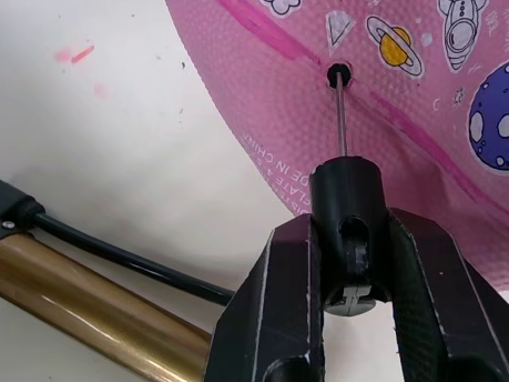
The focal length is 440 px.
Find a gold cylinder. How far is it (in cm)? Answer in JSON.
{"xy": [109, 318], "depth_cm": 18.1}
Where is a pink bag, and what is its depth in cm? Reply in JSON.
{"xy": [500, 53], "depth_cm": 9.6}
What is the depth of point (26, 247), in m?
0.189
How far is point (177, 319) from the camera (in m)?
0.188
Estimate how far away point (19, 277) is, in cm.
18.4
